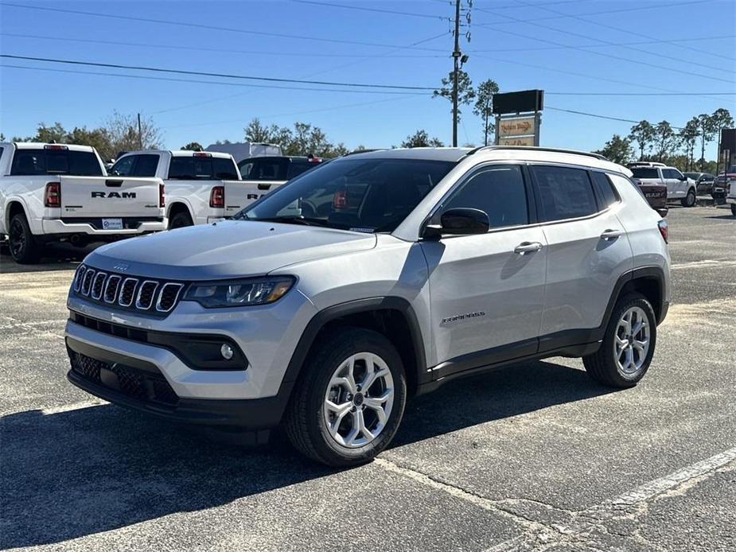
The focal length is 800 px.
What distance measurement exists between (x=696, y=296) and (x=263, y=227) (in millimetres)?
8324

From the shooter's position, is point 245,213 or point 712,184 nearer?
point 245,213

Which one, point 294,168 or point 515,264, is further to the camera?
point 294,168

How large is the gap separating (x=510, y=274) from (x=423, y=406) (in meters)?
1.17

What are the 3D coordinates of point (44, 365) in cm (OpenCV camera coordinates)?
(-267, 74, 658)

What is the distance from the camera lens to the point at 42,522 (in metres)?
3.69

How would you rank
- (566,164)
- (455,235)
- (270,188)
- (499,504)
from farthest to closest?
(270,188), (566,164), (455,235), (499,504)

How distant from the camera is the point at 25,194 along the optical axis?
12922 mm

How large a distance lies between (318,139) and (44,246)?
64.8 metres

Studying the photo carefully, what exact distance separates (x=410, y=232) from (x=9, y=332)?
501 cm

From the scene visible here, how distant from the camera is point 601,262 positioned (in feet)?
19.2

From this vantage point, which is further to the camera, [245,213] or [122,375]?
[245,213]

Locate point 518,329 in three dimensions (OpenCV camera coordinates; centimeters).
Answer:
(100, 36, 528)

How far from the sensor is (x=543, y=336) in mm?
5484

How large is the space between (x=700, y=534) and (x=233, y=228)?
10.1ft

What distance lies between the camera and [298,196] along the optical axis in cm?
555

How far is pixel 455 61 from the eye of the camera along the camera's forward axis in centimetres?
4947

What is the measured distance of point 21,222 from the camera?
13.3m

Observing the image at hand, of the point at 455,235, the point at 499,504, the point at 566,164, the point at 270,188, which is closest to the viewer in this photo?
the point at 499,504

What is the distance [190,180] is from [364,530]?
1280 cm

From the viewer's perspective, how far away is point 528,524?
3762mm

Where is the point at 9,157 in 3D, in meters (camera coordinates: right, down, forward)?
(-6.05, -2.01, 13.45)

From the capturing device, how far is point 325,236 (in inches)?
182
